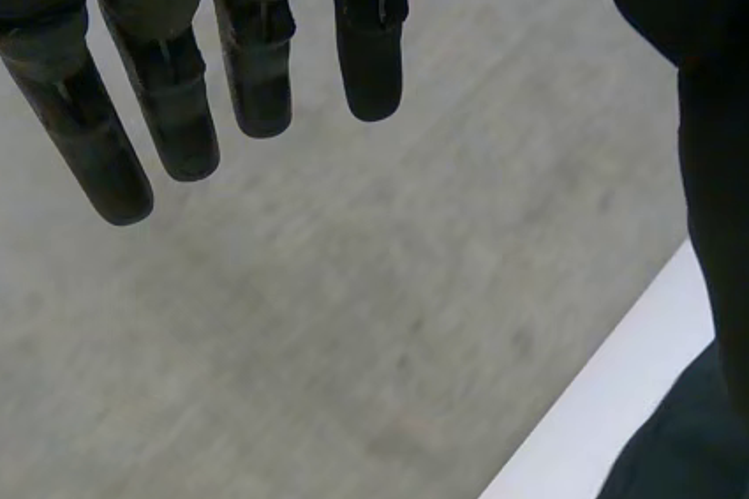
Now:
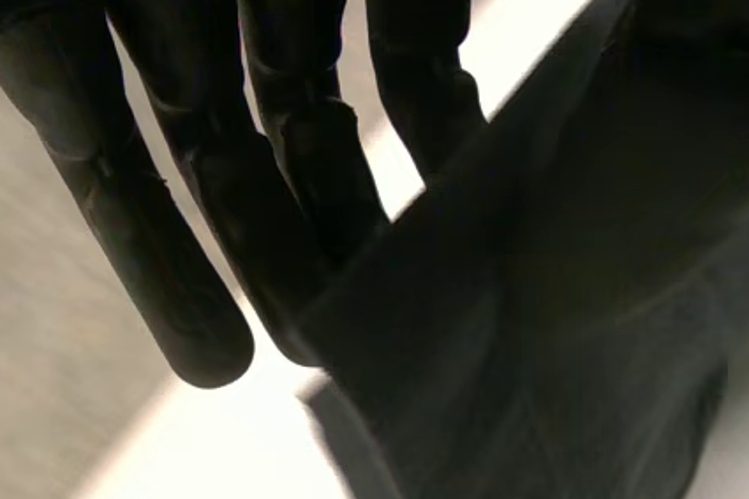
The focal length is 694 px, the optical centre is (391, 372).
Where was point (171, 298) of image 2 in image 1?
moved
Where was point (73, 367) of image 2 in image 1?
out of view
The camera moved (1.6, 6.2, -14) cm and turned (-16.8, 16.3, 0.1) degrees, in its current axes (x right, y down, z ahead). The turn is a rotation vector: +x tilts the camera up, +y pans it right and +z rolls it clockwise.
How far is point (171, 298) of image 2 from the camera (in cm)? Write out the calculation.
Same point in image 1: it moved, so can't triangulate
Depth ~ 12.5 cm
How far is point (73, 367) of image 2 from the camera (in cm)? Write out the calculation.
Same point in image 1: out of view, so can't triangulate
Depth ~ 73.8 cm
